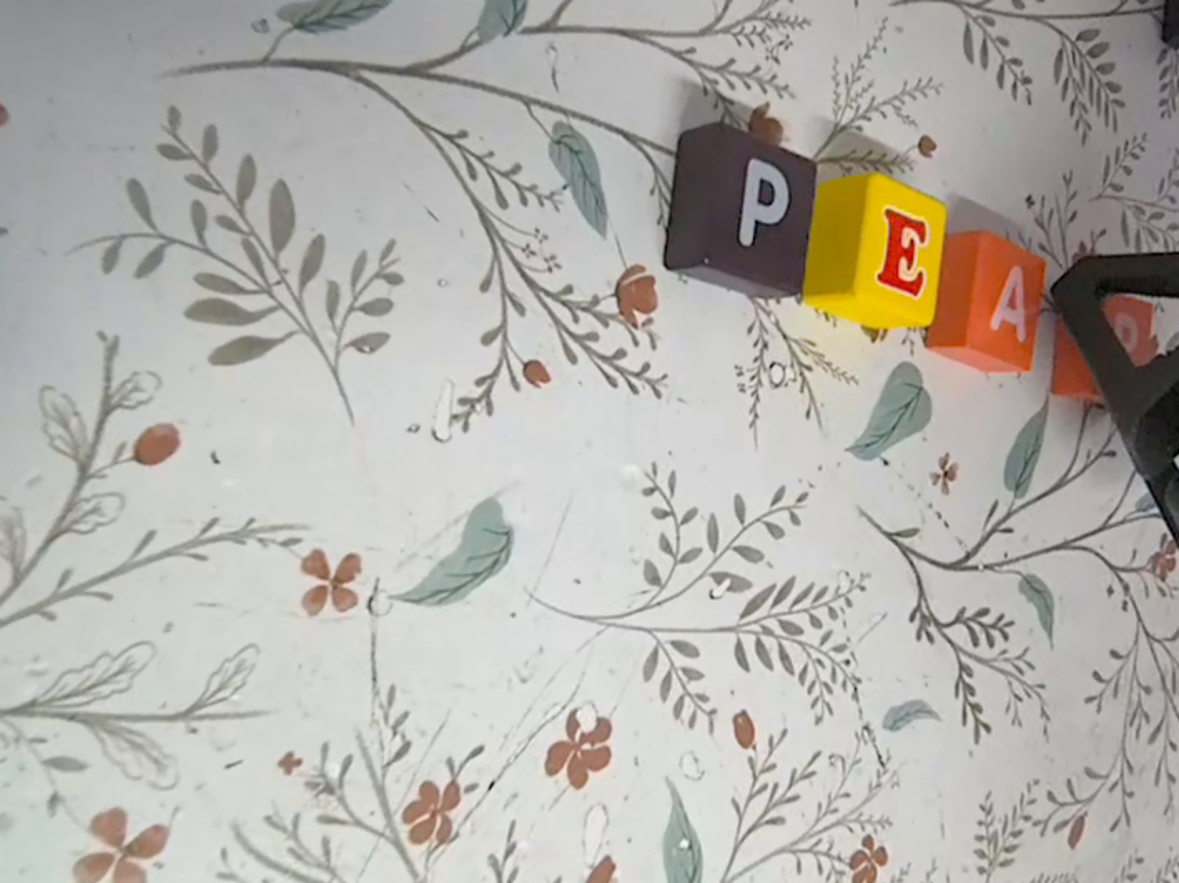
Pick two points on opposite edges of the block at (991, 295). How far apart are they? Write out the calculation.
Actual size ≈ 3.4 cm
Edges: (974, 369), (1006, 238)
Apparent size = √((1006 - 974)² + (369 - 238)²) = 135 px
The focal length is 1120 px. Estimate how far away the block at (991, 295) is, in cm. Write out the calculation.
Distance from the camera = focal length · actual size / apparent size = 1120 · 3.4 / 135 = 28.2 cm
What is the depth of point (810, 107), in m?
0.275
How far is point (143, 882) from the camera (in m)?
0.194
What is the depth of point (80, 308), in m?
0.181
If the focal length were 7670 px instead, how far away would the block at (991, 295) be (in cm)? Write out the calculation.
Distance from the camera = focal length · actual size / apparent size = 7670 · 3.4 / 135 = 193.2 cm
